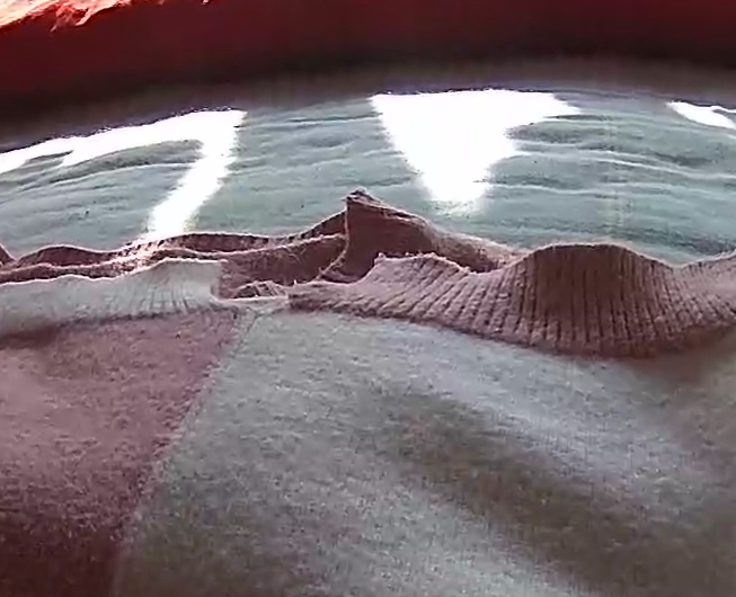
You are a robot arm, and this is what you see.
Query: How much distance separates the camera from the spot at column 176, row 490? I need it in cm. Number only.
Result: 16.5
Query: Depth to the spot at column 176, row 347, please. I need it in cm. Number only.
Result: 21.9
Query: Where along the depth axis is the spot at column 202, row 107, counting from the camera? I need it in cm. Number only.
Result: 70.2
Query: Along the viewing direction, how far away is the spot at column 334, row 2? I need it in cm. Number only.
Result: 75.9
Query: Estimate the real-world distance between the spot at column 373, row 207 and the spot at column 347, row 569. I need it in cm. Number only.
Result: 17.3
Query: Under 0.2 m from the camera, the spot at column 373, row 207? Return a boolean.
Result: False
